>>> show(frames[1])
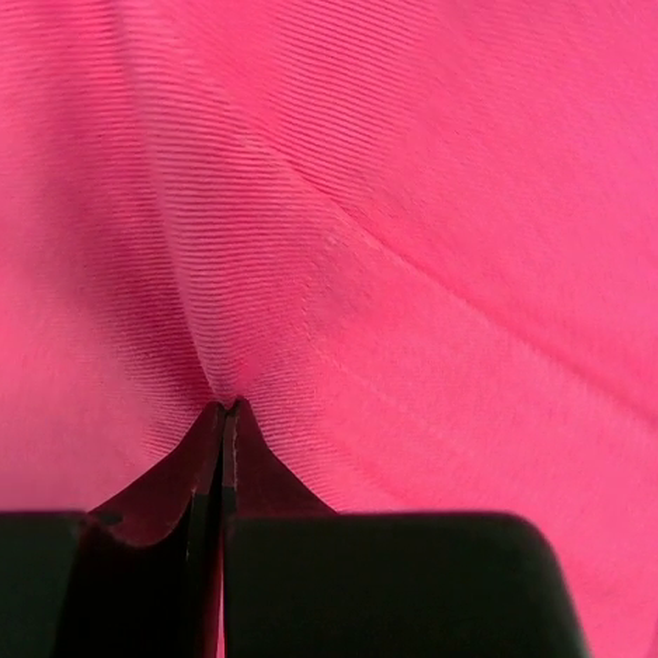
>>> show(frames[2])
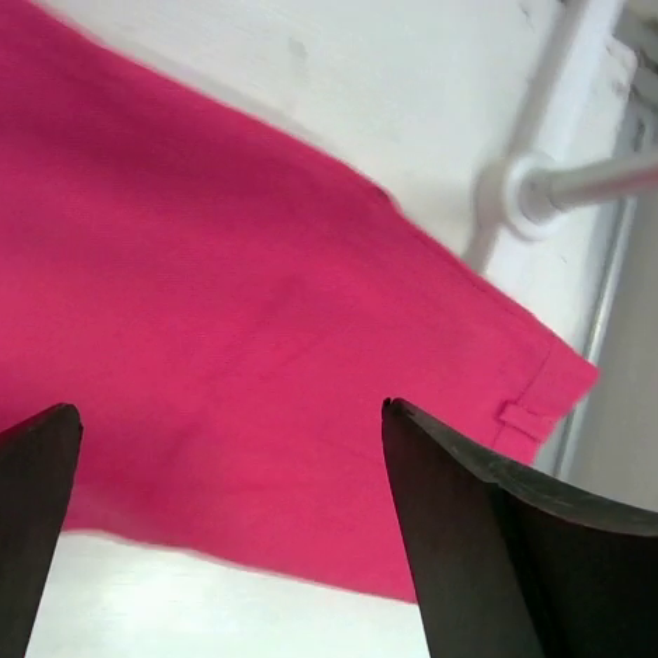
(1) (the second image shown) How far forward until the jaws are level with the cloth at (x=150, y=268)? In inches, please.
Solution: Along where the gripper points, the separation between its tips and the cloth at (x=150, y=268) is 4.8 inches.
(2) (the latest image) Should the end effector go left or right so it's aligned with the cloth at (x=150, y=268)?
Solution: The lateral correction needed for the cloth at (x=150, y=268) is to the left.
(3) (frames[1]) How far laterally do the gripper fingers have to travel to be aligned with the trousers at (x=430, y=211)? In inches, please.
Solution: The horizontal offset in the image from the tool tip to the trousers at (x=430, y=211) is 1.9 inches right.
